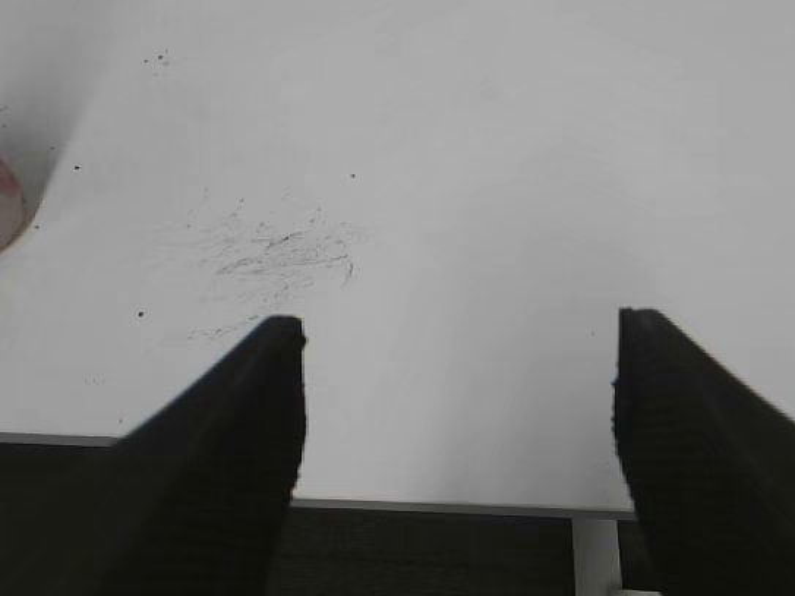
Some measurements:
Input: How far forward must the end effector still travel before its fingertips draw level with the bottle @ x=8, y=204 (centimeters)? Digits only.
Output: 27.4
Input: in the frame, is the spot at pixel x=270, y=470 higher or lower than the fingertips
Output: lower
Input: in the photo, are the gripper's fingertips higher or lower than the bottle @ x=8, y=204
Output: lower
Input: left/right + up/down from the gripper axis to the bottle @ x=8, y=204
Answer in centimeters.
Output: left by 24.7; down by 8.5
